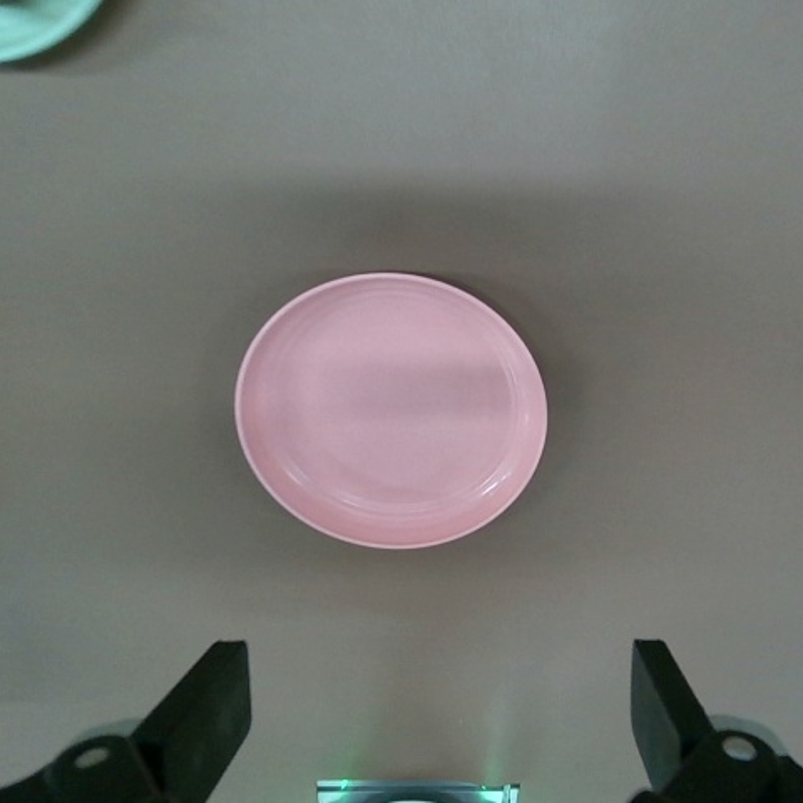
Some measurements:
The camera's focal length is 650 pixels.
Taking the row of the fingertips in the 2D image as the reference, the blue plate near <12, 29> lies above it.
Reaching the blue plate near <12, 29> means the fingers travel 9.1 in left, 9.5 in up and 7.4 in forward.
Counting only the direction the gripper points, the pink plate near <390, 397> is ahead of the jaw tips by 11.0 in.
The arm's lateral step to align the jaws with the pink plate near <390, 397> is 2.1 in left.
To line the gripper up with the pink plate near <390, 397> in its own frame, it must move 1.8 in up.
